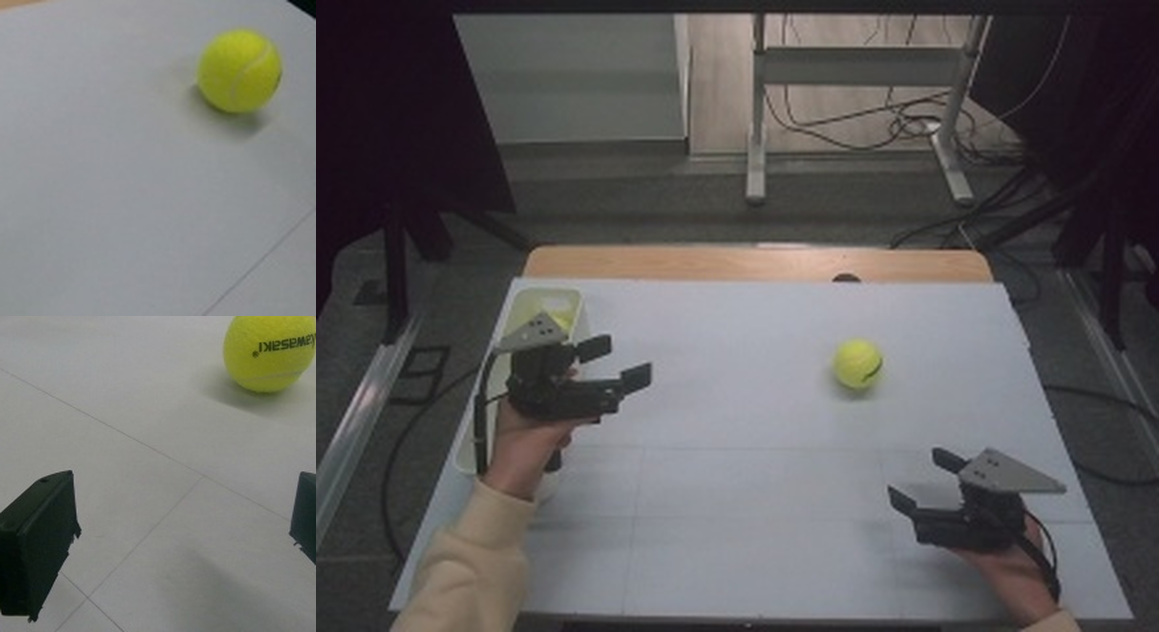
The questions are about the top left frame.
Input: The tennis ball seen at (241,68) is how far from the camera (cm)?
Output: 37.6 cm from the camera.
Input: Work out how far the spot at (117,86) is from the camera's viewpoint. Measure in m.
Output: It's roughly 0.392 m from the lens.
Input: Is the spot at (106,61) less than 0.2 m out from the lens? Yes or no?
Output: no
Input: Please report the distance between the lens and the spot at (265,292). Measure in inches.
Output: 11.7 in.
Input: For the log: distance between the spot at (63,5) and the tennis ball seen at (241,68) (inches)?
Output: The distance is about 7.4 in.
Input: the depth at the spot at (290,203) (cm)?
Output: Looks like 36.4 cm.
